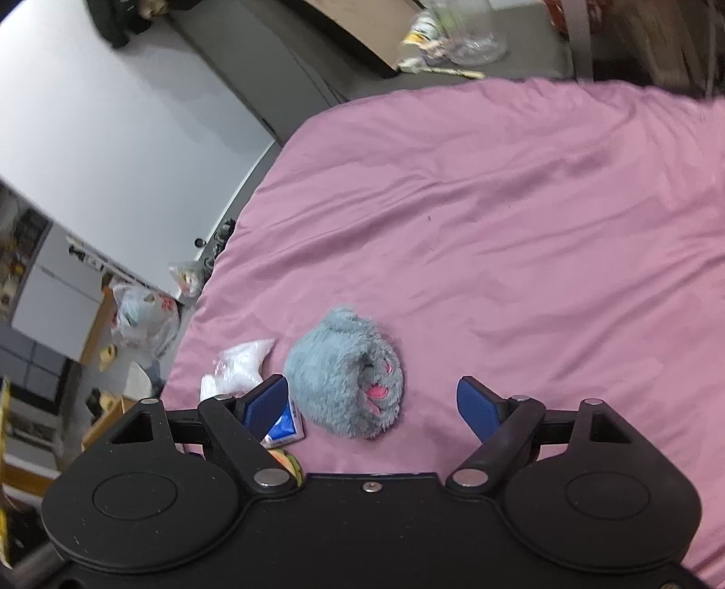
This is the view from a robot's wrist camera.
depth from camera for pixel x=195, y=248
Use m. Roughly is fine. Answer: Approximately 1.29 m.
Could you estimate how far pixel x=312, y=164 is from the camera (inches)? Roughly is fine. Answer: Roughly 18 in.
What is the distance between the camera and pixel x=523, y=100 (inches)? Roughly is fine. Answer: Somewhere near 12 in.
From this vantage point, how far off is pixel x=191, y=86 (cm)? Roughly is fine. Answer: Looks like 105 cm.
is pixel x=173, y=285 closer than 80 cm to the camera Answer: no
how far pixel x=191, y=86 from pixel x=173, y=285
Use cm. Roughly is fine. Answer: About 86 cm apart.
